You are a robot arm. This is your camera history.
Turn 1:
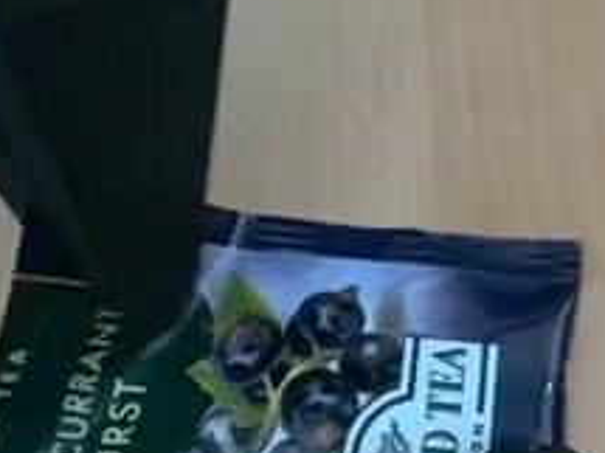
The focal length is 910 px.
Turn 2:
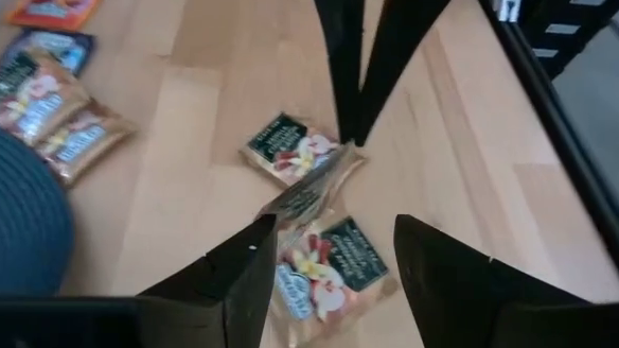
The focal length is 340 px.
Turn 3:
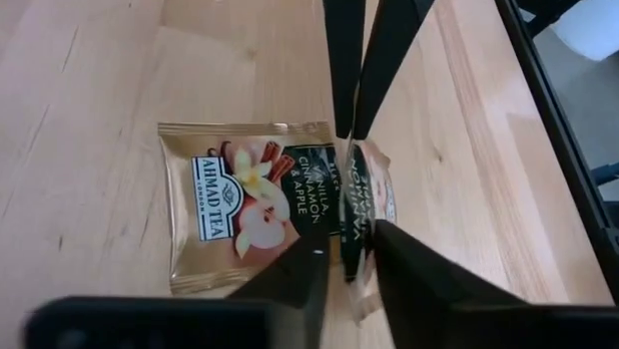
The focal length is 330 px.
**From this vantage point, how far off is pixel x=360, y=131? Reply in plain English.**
About 10.4 cm from the camera.

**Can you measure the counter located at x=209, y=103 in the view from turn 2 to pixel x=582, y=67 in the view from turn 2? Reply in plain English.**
Estimated: 190.1 cm.

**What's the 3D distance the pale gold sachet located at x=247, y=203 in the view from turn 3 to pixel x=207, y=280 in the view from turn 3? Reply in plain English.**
That's roughly 3.3 cm.

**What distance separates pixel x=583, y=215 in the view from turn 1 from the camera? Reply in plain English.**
Somewhere near 12.5 cm.

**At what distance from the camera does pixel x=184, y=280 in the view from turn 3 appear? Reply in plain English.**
11.5 cm or so.

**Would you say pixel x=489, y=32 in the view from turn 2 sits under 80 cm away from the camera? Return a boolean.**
True

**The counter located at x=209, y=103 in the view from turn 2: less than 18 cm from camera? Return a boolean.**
False

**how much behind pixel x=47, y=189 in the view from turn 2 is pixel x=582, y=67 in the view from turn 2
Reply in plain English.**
134.7 cm more distance.

